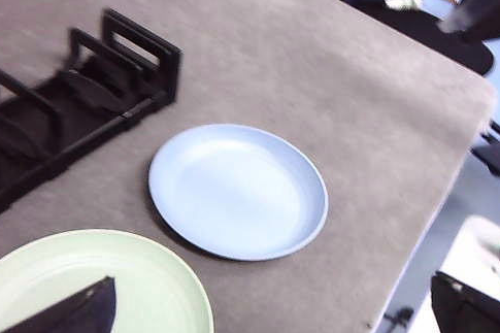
1. tool tip to the blue plate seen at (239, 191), distance please
Measure in metres. A rough figure will do.
That's about 0.41 m.
